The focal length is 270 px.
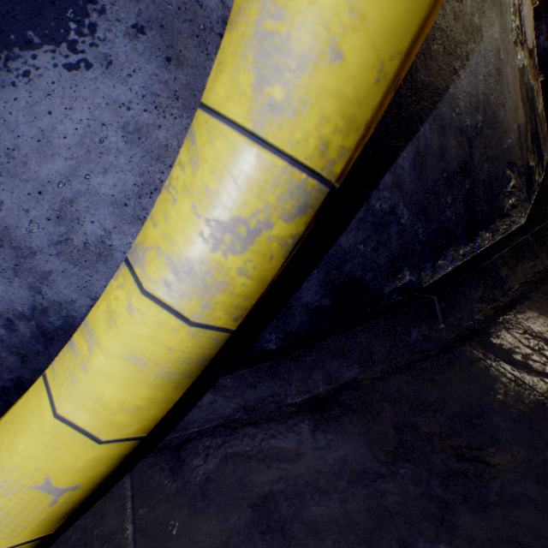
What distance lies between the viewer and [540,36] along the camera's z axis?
2646mm

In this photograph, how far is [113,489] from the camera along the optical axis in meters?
1.27

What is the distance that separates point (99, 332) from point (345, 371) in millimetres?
1027

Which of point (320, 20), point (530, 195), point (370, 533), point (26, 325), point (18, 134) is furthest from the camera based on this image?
point (530, 195)

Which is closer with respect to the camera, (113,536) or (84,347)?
(84,347)

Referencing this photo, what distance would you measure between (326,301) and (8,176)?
1.51m

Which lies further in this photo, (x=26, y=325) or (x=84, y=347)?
(x=26, y=325)

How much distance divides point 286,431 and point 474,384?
0.80 m

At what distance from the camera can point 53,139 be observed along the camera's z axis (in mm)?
1128

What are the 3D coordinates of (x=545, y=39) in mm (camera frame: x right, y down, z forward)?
(2612, -2257, 2641)

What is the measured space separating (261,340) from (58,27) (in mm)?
1477

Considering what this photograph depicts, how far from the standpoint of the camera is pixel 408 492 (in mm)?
947

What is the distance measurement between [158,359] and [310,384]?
785 mm

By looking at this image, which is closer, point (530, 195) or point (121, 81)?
point (121, 81)

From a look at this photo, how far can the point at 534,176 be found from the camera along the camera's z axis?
2158 mm

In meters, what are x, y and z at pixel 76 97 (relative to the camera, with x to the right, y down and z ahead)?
(-0.78, -0.70, 1.08)

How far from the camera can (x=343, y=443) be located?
1100 millimetres

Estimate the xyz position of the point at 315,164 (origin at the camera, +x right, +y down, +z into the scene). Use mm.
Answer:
(94, -247, 621)

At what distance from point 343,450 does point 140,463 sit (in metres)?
0.96

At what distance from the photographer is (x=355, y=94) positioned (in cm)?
57

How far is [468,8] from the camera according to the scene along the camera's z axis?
1.33 m

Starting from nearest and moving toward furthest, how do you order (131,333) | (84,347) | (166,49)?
(131,333) < (84,347) < (166,49)

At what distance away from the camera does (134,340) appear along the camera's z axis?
0.74m
